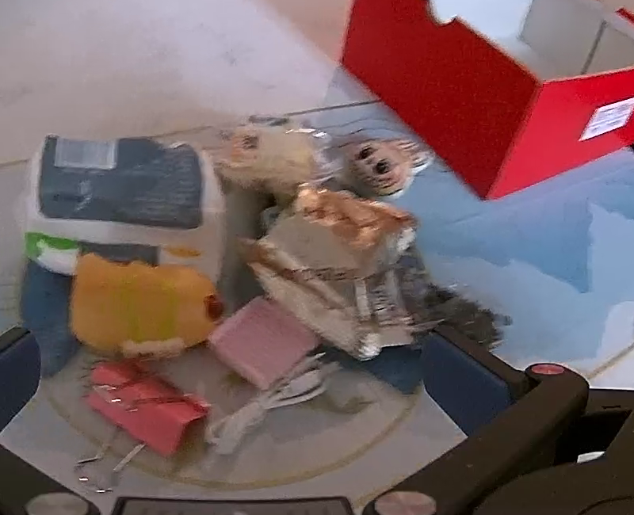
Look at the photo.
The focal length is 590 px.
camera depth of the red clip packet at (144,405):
26 centimeters.
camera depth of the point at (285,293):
31 centimeters.
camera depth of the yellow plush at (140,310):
27 centimeters.
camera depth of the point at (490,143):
42 centimeters.
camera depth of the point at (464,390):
12 centimeters.
